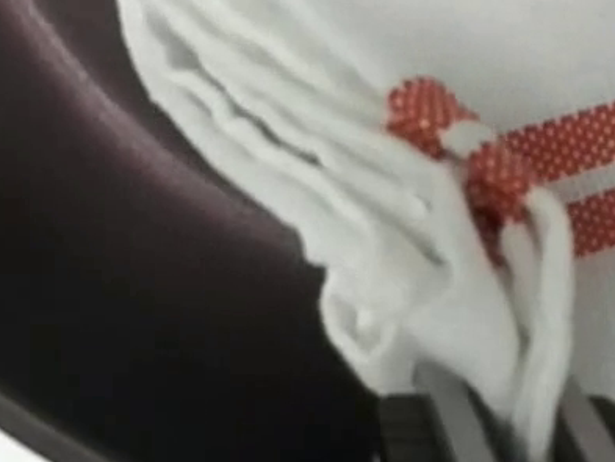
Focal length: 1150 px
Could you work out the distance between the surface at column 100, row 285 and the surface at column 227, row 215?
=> 3.0 cm
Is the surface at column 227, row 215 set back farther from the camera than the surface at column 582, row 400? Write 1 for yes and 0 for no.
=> 1
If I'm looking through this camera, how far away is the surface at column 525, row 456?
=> 15.0 cm
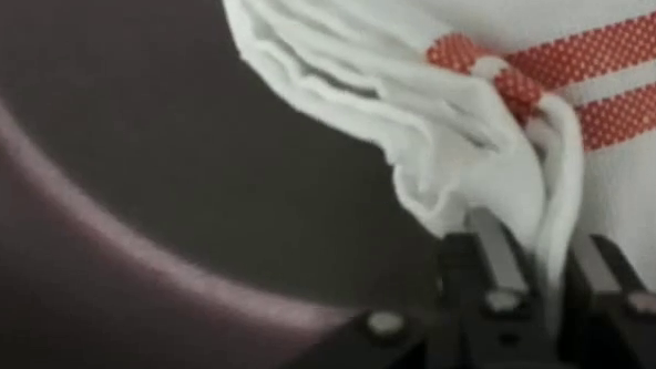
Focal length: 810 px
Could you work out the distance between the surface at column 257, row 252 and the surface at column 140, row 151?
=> 4.2 cm
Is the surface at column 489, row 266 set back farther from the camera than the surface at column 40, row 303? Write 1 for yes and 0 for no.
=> 0
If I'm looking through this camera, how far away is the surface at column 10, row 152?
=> 21.6 cm
